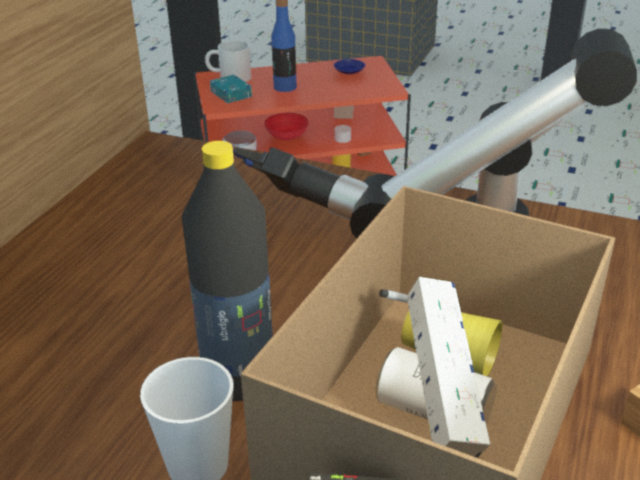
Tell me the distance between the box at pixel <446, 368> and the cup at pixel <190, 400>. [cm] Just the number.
27.5
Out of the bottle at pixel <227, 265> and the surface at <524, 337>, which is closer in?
bottle at pixel <227, 265>
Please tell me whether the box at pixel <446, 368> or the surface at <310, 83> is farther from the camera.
surface at <310, 83>
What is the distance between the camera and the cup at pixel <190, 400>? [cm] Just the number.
87.7
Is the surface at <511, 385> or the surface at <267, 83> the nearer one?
surface at <511, 385>
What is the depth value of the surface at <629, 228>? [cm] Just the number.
124.8
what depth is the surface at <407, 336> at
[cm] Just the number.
98.4
